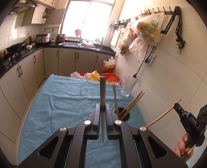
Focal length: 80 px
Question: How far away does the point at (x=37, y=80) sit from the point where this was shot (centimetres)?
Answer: Approx. 115.0 centimetres.

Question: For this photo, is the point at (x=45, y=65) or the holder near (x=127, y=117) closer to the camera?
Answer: The holder near (x=127, y=117).

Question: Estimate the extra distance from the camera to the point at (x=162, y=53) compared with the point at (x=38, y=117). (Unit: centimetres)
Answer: Approx. 18.7 centimetres.

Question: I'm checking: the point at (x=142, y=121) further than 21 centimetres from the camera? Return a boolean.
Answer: True

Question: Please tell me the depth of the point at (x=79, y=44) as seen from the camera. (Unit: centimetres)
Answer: Approx. 142.6 centimetres.

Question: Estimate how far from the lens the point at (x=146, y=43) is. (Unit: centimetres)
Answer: Approx. 53.2 centimetres.

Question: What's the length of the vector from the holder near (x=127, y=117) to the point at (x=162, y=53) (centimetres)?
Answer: Approx. 55.6 centimetres.

